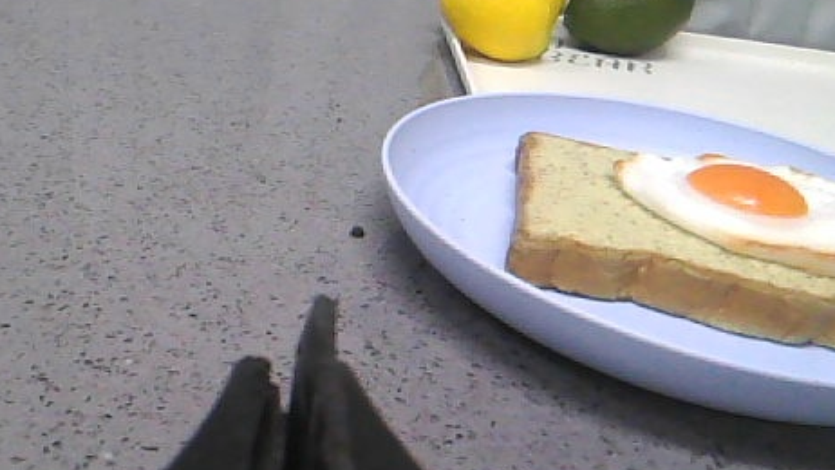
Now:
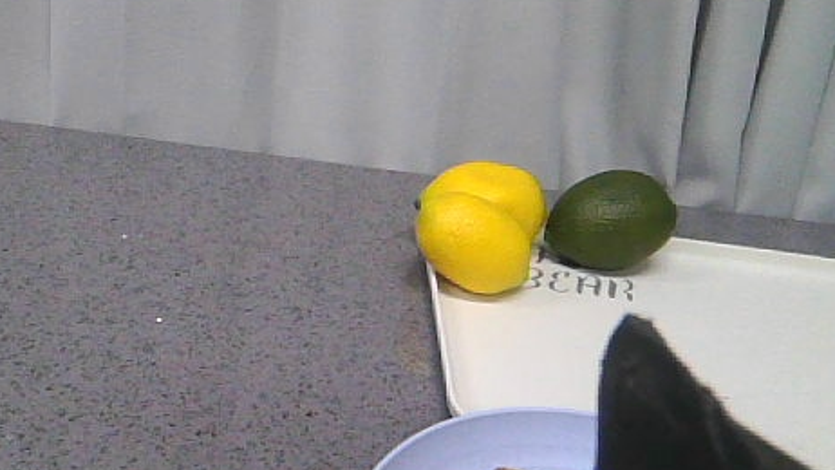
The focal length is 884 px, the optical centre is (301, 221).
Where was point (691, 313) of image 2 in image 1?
[708, 83]
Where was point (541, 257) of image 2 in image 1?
[560, 44]
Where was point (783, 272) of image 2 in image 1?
[797, 65]
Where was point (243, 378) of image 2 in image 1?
[272, 97]
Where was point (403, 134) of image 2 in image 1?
out of view
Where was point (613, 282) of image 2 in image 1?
[631, 63]
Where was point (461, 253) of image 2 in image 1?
[485, 8]
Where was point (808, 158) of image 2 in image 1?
out of view
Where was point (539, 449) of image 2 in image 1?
[567, 129]
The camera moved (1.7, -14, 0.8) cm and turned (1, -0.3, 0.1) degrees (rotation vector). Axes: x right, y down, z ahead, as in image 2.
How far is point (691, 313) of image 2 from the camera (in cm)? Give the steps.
Match in image 1: (708, 83)
Lens distortion: small
With the camera's turn undone = (708, 83) rotated by (-1, 0.3, -0.1) degrees = (712, 98)
Shift in y = 98 - 313 = -215 px
Pixels from centre = 98 - 221 = -123 px
Depth = (focal length × move down - pixels from centre × move ahead) / shift = (884 × (-14) - (-123) × 0.8) / (-215) = (-12376 - (-98.4)) / (-215) = -12277.6 / (-215) = 57.1 cm
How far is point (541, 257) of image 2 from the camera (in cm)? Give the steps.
Match in image 1: (560, 44)
Lens distortion: small
With the camera's turn undone = (560, 44) rotated by (-1, 0.3, -0.1) degrees = (564, 59)
Shift in y = 59 - 257 = -198 px
Pixels from centre = 59 - 221 = -162 px
Depth = (focal length × move down - pixels from centre × move ahead) / shift = (884 × (-14) - (-162) × 0.8) / (-198) = (-12376 - (-129.6)) / (-198) = -12246.4 / (-198) = 61.9 cm
